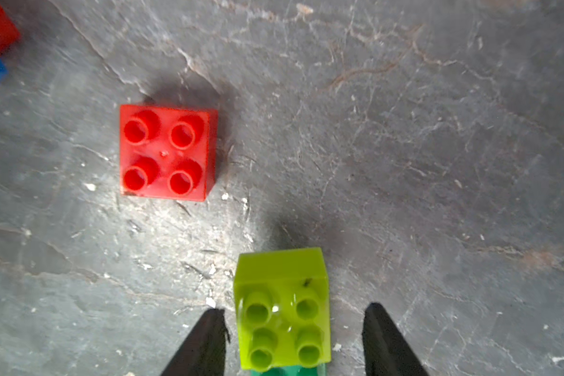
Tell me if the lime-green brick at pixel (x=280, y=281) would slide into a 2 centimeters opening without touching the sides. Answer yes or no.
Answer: no
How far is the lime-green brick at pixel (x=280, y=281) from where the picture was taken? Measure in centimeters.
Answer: 11.2 centimeters or so.
